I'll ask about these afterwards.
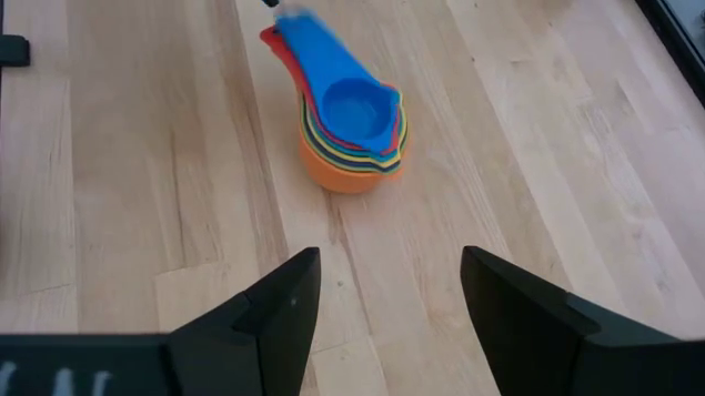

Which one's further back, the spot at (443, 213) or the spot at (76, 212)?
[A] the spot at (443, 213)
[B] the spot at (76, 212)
A
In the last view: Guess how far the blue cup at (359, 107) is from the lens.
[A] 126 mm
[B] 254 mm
B
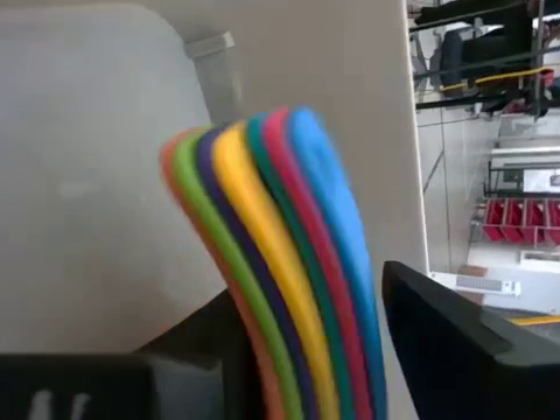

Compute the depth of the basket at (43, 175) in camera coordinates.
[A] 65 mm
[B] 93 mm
B
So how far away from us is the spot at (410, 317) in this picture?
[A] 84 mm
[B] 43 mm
A
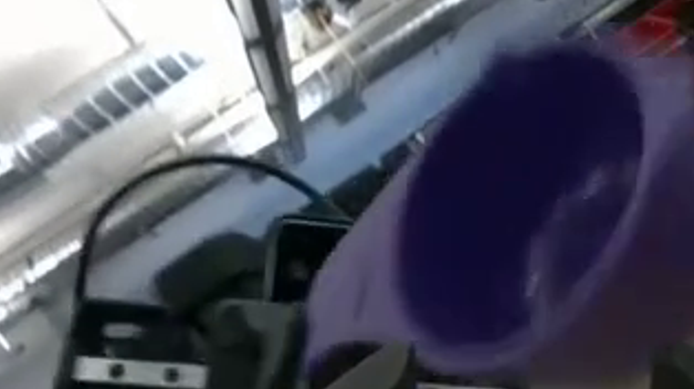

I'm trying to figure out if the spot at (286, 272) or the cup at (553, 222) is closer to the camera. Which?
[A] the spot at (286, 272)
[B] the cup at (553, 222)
B
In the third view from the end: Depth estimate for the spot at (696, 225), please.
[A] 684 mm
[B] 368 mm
B
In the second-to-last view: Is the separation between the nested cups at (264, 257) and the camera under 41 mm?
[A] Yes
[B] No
B
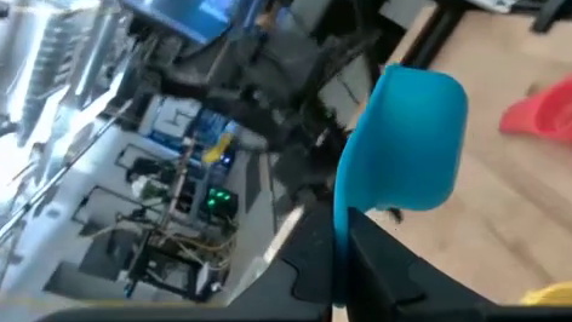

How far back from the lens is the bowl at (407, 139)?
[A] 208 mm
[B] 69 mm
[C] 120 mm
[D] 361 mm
C
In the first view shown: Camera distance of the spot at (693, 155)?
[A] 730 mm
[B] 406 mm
B
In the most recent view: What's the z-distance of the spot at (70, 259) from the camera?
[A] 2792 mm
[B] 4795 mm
B
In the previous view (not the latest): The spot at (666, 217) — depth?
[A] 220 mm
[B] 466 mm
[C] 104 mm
C
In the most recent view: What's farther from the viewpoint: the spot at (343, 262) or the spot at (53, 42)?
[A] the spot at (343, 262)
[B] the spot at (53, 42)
B
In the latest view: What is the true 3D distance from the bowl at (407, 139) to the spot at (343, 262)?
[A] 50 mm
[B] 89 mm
A
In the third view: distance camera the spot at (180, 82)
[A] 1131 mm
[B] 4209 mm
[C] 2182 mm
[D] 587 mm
B
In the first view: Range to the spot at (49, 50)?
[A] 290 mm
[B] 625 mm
A
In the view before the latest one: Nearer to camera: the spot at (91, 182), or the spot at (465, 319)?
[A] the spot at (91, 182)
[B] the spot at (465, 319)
B
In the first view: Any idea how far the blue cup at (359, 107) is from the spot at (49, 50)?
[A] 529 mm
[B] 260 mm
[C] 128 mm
B
